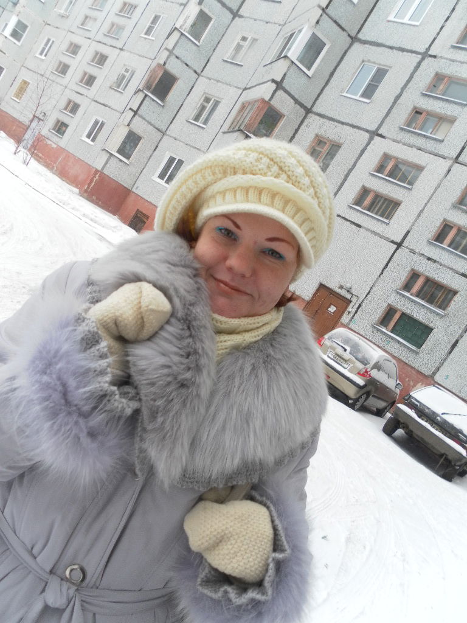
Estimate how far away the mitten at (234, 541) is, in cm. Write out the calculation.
Edge pixels: (184, 531), (273, 531)
True size ≈ 10.8 cm
Apparent size = 273 − 184 = 89 px
Focal length ≈ 500 px
Distance from the camera = focal length × true size / apparent size = 500 × 10.8 / 89 = 60.7 cm
